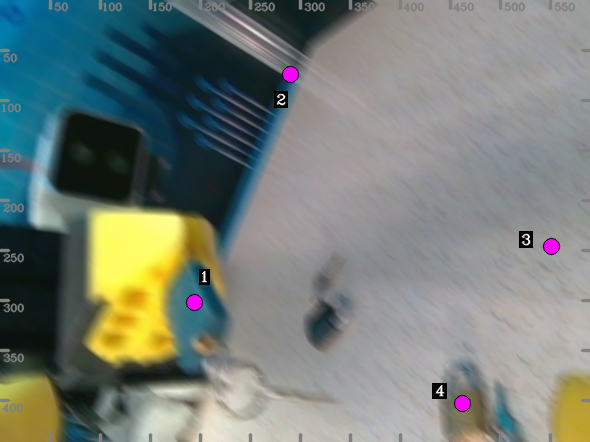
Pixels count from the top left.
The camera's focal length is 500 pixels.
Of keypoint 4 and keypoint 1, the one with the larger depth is keypoint 4.
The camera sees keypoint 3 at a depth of 28.7 centimeters.
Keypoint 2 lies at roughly 91.7 centimeters from the camera.
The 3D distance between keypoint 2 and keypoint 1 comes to 81.8 centimeters.
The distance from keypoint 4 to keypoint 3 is 10.4 centimeters.
